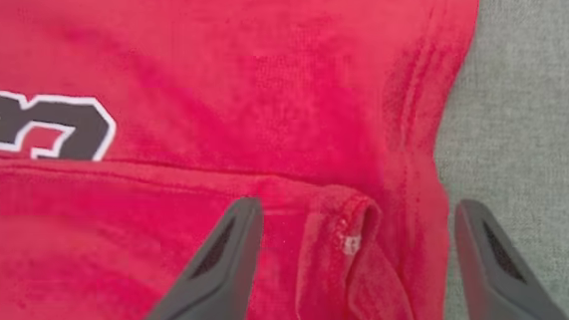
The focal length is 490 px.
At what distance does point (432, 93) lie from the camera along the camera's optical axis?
7.35 inches

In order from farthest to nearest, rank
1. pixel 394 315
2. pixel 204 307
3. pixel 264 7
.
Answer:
1. pixel 264 7
2. pixel 394 315
3. pixel 204 307

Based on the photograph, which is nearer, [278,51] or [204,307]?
[204,307]

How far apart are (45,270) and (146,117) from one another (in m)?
0.067

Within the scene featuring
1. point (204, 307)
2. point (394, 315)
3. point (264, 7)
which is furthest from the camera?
point (264, 7)

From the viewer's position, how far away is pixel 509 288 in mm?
79

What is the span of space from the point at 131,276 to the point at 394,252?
9.2cm

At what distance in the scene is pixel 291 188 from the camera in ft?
0.558

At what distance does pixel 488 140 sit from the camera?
183 millimetres

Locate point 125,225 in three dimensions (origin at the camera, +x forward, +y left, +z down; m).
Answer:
(0.189, 0.057, 0.024)

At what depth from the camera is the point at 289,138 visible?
0.195 m

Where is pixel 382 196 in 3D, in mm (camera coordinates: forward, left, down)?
(170, -34, 13)

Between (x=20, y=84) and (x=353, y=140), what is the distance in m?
0.152

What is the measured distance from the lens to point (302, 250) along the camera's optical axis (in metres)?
0.156

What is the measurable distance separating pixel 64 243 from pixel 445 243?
13.7cm

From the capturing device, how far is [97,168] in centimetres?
20.0

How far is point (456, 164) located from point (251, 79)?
0.091 m

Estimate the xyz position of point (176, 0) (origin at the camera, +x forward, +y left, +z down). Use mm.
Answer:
(229, 49, -73)

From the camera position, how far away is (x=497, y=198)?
17.6 cm

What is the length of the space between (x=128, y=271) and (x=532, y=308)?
14.4 centimetres

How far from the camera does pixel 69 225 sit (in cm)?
19.4
